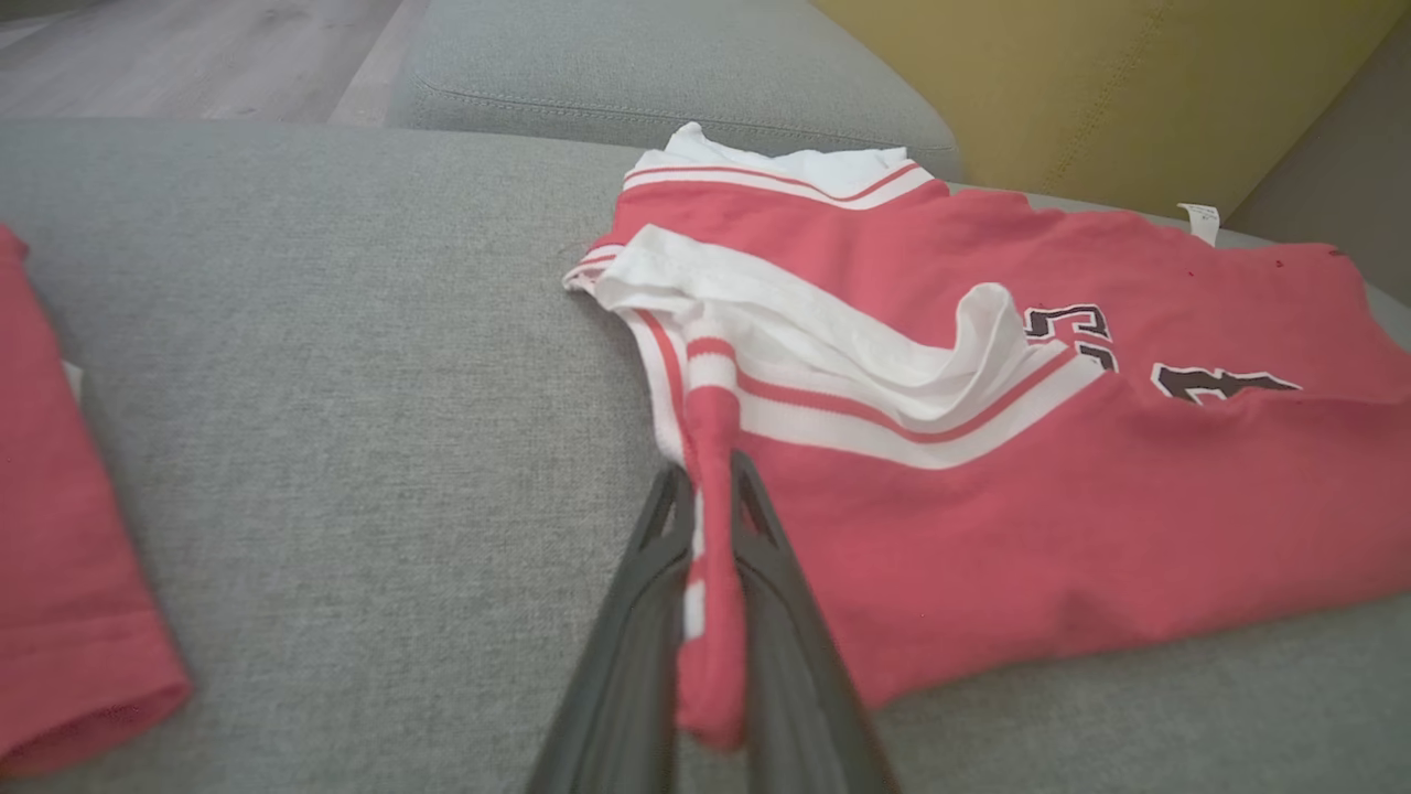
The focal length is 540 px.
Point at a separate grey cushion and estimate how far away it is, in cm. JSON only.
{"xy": [585, 70], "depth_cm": 43.6}
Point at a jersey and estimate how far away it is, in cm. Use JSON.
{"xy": [1065, 409], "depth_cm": 16.1}
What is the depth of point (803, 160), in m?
0.272
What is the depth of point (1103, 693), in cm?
12.6
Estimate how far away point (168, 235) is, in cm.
17.7
